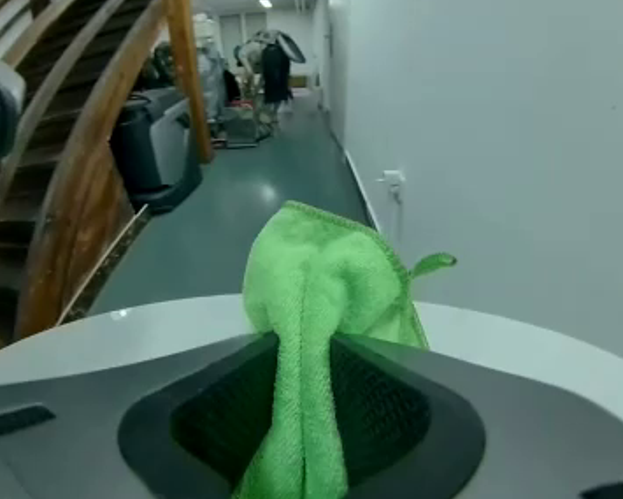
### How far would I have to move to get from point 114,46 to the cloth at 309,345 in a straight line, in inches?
71 in

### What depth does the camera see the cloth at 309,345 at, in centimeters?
11 cm

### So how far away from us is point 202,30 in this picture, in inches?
70 in

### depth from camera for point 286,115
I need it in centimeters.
325 cm

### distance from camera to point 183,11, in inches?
51 in

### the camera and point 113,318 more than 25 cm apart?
Nope

